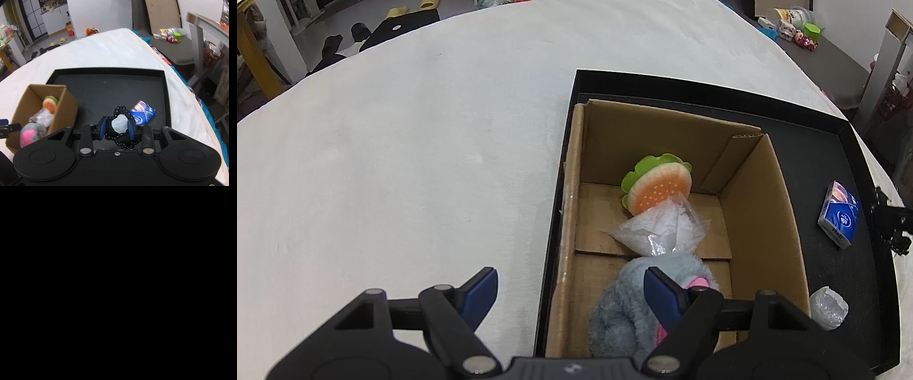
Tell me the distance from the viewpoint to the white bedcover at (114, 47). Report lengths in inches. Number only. 19.0
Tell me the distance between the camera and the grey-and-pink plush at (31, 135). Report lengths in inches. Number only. 6.8
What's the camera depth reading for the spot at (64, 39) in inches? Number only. 65.5
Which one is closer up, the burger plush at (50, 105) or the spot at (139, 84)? burger plush at (50, 105)
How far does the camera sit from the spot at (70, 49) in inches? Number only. 21.0
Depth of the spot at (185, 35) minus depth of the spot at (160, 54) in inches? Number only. 9.0
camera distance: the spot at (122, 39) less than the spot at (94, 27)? yes
